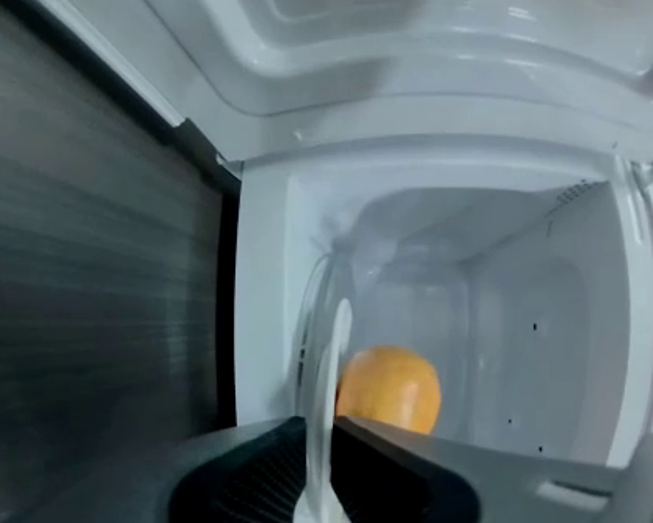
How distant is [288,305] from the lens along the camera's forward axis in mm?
114

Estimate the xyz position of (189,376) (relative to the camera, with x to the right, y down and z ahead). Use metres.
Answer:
(-0.070, 0.056, 0.100)

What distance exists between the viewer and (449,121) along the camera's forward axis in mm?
92

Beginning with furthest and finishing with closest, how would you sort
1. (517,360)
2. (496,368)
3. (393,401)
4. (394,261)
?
(394,261), (496,368), (517,360), (393,401)

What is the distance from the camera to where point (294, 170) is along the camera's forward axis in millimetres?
124

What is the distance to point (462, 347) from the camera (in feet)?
1.015

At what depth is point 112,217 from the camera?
0.240 ft

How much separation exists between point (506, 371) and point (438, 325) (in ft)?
0.387

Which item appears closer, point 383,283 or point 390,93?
point 390,93

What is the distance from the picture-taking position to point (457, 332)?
0.316m

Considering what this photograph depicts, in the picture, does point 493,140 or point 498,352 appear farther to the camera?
point 498,352

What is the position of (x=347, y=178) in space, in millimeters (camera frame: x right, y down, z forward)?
(11, -45, 128)

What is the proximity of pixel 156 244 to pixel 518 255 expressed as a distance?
31.2 centimetres

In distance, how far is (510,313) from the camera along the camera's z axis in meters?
0.232

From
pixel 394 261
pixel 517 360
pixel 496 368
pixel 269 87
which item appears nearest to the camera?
pixel 269 87

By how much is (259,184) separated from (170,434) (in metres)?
0.135

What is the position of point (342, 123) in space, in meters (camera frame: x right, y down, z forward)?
(0.007, -0.061, 0.100)

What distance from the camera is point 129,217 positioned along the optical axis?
0.081 meters

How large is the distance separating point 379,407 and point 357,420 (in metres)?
0.023

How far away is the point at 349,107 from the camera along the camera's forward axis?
93mm

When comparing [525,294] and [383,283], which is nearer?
[525,294]

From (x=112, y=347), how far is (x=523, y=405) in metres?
0.342

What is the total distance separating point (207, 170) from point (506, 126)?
150 millimetres
